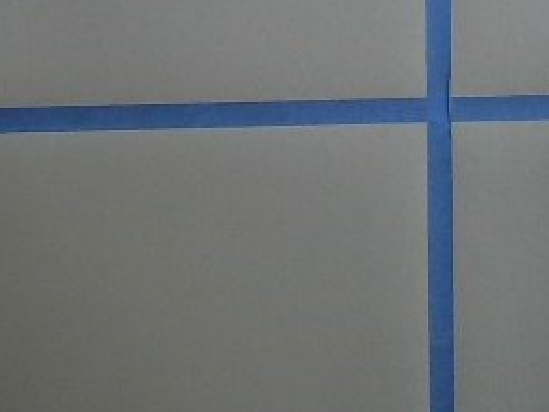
For this image, determine the depth of point [269, 327]. (in cm) A rough figure will do. Spell it out.
thirty-four centimetres
the depth at point [253, 162] in cm? A rough figure will do. Spell it out.
thirty-four centimetres
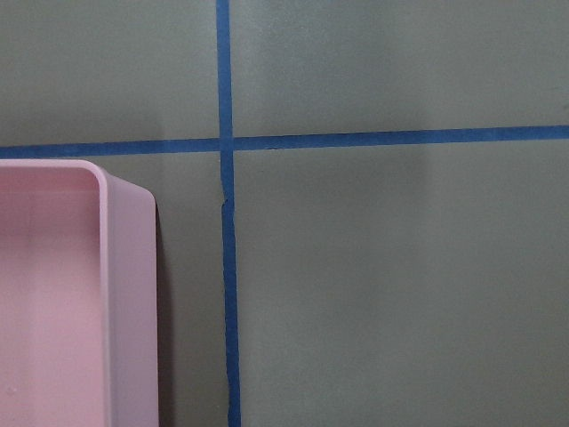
For this image, determine the depth of point [109, 310]. (in cm) A rough figure will do. Spell it out.
twenty-two centimetres
the depth at point [493, 157] in cm? A rough figure will do. Spell it out.
thirty-two centimetres
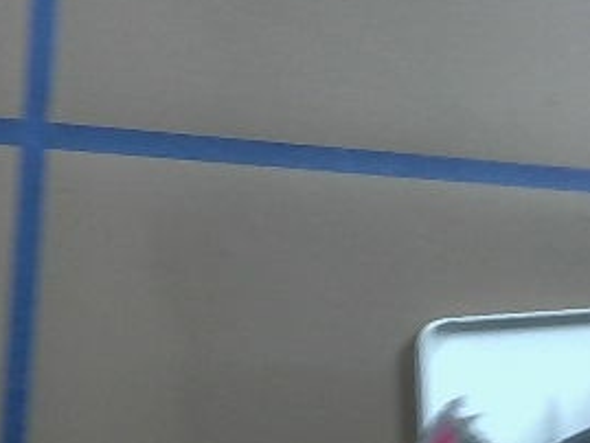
For this image, determine the depth of point [73, 275]. (in cm) A rough figure will do. Spell it out.
thirty-eight centimetres
the depth at point [42, 220] in cm? A rough figure will do. Spell it out.
thirty-eight centimetres
